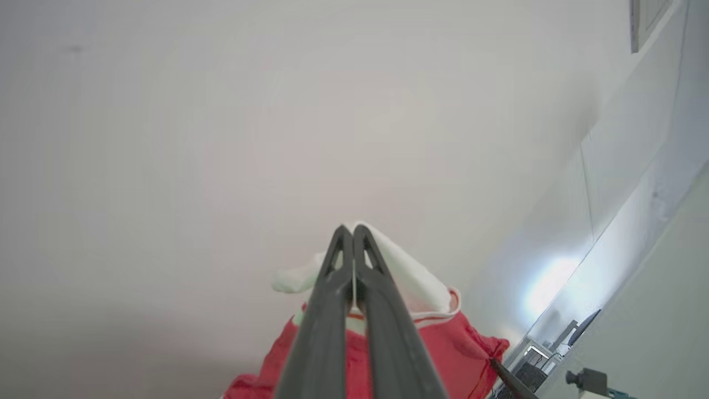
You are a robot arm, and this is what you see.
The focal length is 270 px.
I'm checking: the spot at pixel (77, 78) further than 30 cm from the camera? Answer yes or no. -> no
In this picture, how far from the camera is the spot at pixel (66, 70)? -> 18.6 cm
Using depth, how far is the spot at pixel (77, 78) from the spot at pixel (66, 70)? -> 0.8 cm
